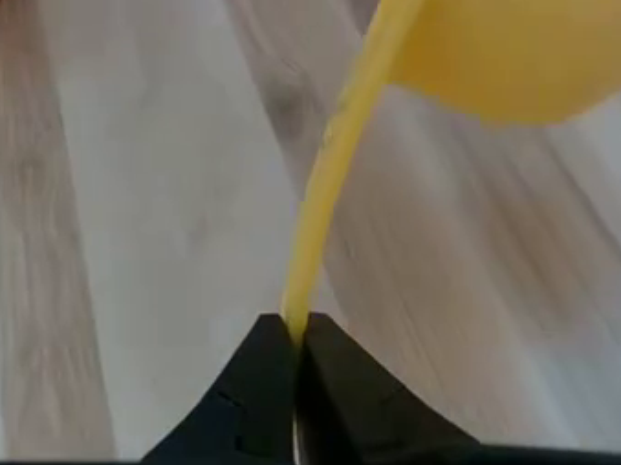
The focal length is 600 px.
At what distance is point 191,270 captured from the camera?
0.694ft

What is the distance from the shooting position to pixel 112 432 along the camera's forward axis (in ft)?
0.64

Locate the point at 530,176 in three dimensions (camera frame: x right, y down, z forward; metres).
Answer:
(0.065, -0.017, 0.190)

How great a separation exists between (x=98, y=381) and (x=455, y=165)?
0.14m

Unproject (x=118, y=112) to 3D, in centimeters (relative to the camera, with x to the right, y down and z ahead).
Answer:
(-8.3, -5.2, 25.1)

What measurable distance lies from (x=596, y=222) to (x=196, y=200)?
0.13 meters

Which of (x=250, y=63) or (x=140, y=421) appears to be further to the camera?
(x=250, y=63)

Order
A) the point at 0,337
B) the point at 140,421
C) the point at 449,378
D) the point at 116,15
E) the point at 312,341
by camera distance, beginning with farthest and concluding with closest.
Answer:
the point at 116,15, the point at 0,337, the point at 140,421, the point at 449,378, the point at 312,341

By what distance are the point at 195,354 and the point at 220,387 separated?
0.13 m

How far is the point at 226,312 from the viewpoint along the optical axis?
0.20 meters

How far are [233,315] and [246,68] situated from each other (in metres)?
0.10

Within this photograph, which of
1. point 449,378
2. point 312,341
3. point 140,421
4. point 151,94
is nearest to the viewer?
point 312,341

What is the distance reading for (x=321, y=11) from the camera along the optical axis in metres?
0.24

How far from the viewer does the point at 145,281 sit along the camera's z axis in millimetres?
215

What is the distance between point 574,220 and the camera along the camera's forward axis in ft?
0.59

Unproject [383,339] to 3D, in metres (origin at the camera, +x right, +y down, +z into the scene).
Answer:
(0.021, 0.032, 0.183)

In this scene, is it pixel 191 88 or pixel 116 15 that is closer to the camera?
pixel 191 88

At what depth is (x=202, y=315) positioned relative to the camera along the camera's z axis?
20.3 centimetres

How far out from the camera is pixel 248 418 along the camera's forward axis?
6.8 cm

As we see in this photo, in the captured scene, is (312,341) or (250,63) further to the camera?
(250,63)

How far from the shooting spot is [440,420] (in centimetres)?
7.2

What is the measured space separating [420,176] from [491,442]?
8.2 cm

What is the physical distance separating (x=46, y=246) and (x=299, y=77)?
4.82 inches
